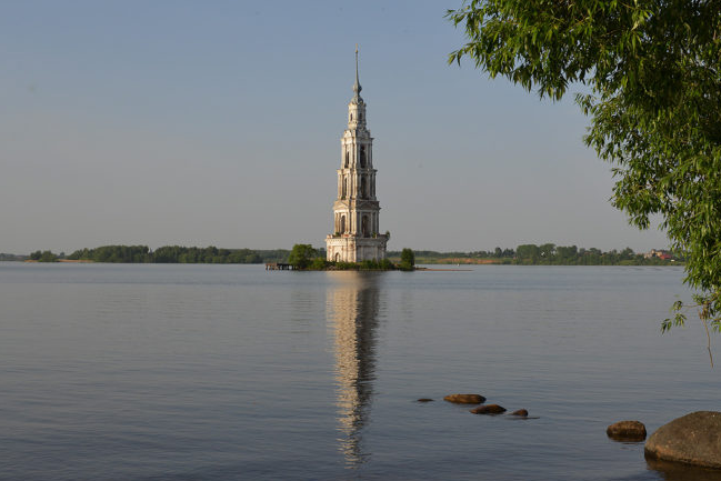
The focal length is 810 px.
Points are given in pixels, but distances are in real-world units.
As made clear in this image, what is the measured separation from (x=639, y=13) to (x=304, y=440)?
604 inches

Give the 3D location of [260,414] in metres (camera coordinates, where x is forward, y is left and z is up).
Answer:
(27.79, 3.45, -6.02)

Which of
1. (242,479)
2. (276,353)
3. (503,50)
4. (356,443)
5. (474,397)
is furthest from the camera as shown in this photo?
(276,353)

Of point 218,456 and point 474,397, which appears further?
point 474,397

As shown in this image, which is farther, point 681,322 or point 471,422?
point 471,422

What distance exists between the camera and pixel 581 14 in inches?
617

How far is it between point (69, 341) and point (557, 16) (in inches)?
1701

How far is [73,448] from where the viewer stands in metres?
22.8

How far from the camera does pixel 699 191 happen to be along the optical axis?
1795 centimetres

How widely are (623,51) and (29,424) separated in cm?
2109

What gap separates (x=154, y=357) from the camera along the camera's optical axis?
43724 mm

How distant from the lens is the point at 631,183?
69.5ft

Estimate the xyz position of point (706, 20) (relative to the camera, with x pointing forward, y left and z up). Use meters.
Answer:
(16.98, -7.30, 4.64)

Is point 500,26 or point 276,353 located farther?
point 276,353

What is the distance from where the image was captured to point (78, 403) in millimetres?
29534

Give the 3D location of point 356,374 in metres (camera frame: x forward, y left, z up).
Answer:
(37.39, 0.21, -6.24)

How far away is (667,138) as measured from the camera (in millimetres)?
18684

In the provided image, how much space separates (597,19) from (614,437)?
14.0 m

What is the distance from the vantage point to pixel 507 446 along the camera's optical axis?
23.7m

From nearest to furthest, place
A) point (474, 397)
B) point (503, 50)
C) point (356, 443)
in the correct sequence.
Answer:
point (503, 50)
point (356, 443)
point (474, 397)

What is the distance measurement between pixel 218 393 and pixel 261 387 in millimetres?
2246

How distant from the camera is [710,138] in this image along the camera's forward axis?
705 inches

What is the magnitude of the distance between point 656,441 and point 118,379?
76.4 feet
